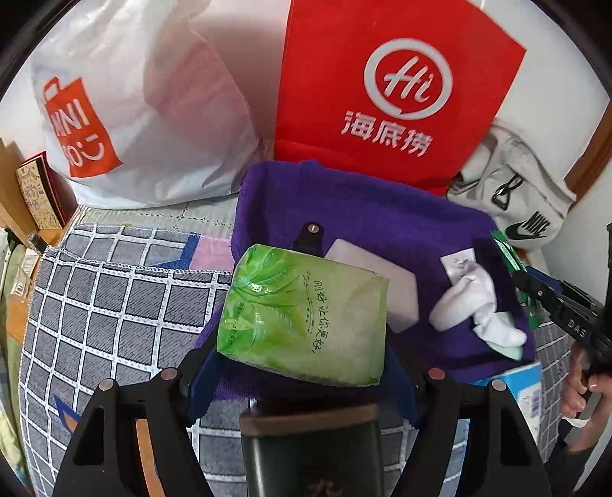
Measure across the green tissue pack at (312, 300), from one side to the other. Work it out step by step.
Actual size ≈ 5.4 cm
Edges: (293, 377), (323, 258)
Size in pixels = √((323 - 293)² + (377 - 258)²) = 123 px
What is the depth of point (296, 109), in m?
0.19
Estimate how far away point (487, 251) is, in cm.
25.1
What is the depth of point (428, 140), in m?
0.20
